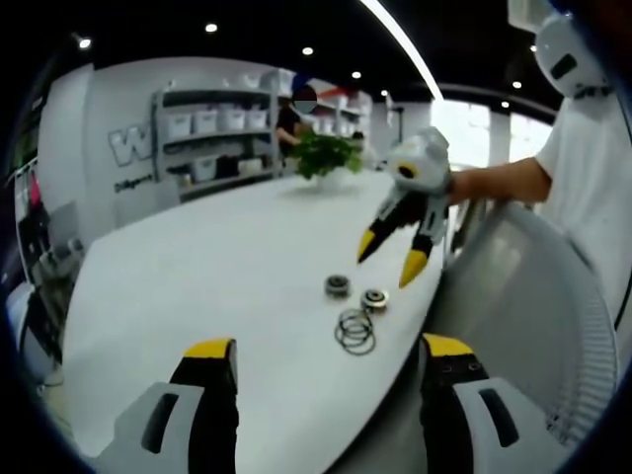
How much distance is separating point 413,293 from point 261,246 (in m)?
0.353

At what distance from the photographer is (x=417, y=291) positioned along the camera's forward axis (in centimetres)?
32.9

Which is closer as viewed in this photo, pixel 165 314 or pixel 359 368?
pixel 359 368

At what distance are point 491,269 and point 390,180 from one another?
4.124 feet

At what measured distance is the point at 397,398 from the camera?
17.9 centimetres

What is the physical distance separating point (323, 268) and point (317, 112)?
3631 millimetres

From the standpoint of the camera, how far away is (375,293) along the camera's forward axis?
30.3 centimetres

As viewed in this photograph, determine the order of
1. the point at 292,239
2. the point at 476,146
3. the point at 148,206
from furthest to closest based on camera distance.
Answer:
the point at 476,146
the point at 148,206
the point at 292,239

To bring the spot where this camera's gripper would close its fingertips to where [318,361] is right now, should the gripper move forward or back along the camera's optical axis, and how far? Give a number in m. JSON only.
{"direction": "forward", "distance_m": 0.105}

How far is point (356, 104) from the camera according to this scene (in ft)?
12.476

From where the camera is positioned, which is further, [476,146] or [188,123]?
[476,146]

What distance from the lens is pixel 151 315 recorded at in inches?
10.24

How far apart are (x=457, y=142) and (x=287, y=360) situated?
5.441 meters

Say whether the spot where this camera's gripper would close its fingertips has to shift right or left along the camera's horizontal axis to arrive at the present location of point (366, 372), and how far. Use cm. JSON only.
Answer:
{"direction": "right", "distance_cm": 4.6}

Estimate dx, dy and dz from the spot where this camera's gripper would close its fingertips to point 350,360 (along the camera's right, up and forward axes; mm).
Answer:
(28, -81, 106)

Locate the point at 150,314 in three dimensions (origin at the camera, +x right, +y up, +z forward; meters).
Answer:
(-0.303, -0.125, 0.261)

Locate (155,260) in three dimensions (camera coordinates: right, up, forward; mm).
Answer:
(-445, -45, 428)

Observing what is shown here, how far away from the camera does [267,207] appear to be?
782 millimetres

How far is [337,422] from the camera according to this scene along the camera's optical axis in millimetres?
151

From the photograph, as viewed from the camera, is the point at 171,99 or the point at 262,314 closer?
the point at 262,314

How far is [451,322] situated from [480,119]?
5.472 meters

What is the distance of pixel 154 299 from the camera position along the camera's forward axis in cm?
29.6

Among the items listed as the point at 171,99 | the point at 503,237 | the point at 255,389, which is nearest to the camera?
the point at 255,389

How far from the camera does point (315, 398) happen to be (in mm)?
177

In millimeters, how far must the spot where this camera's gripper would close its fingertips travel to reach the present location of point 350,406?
123

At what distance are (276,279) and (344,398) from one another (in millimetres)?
241

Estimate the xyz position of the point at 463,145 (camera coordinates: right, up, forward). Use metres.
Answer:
(3.291, 2.288, 3.750)
